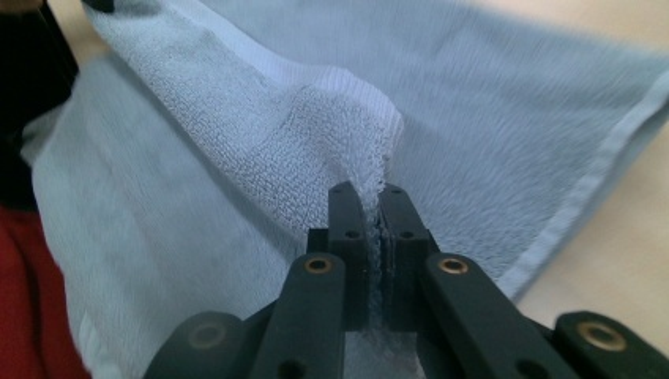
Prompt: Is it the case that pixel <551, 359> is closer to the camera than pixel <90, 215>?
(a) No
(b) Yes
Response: (b) Yes

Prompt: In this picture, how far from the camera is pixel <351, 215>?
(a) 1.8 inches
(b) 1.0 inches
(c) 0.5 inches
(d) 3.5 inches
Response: (d) 3.5 inches

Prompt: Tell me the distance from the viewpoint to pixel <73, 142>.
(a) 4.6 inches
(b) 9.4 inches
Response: (b) 9.4 inches

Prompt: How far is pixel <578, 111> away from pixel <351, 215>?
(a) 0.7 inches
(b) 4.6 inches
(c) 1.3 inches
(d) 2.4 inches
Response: (b) 4.6 inches

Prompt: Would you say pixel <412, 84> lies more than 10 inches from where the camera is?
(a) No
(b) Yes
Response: (a) No

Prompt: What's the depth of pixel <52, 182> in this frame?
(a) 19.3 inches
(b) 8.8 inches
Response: (b) 8.8 inches

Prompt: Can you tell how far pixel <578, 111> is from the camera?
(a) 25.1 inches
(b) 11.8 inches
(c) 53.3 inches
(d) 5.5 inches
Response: (d) 5.5 inches

